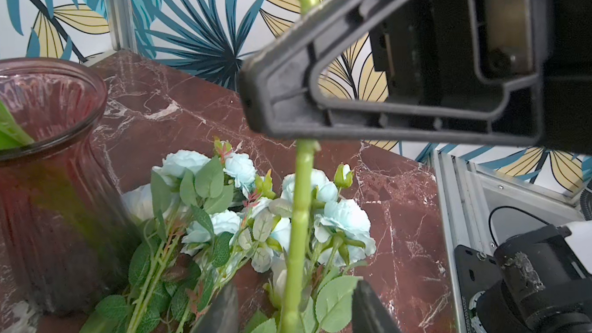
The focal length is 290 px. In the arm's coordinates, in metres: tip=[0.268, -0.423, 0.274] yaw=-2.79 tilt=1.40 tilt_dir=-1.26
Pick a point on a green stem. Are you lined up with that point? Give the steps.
Green stem: at (305, 151)
Going straight down, the gripper lands at: (295, 292)
Offset right in the image: about -0.008 m, ignoring height (the point only appears right of the landing spot because of the viewpoint)
Offset up in the image: about 0.007 m
Image right, in the arm's axes = (cos(yaw), sin(yaw)) = (cos(-2.79), sin(-2.79)) = (-0.939, -0.344)
Image up, in the arm's axes = (-sin(yaw), cos(yaw)) = (0.344, -0.939)
Move = offset right * image right + offset up * image up = -0.008 * (-0.939, -0.344) + 0.007 * (0.344, -0.939) = (0.010, -0.004) m
Target = tip + move = (0.268, -0.423) + (0.010, -0.004) = (0.278, -0.427) m
Distance to move = sqrt(0.010^2 + (-0.004)^2) = 0.011 m
Lined up (within 0.02 m)? 0.011 < 0.02, so yes
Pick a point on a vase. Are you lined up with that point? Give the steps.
Vase: at (72, 238)
Going straight down, the gripper lands at: (295, 292)
Offset right in the image: about -0.159 m
Offset up in the image: about 0.101 m
Image right, in the arm's axes = (cos(yaw), sin(yaw)) = (cos(-2.79), sin(-2.79)) = (-0.939, -0.344)
Image up, in the arm's axes = (-sin(yaw), cos(yaw)) = (0.344, -0.939)
Move = offset right * image right + offset up * image up = -0.159 * (-0.939, -0.344) + 0.101 * (0.344, -0.939) = (0.184, -0.040) m
Target = tip + move = (0.268, -0.423) + (0.184, -0.040) = (0.452, -0.463) m
Distance to move = sqrt(0.184^2 + (-0.040)^2) = 0.188 m
Lined up (within 0.02 m)? 0.188 >= 0.02, so no
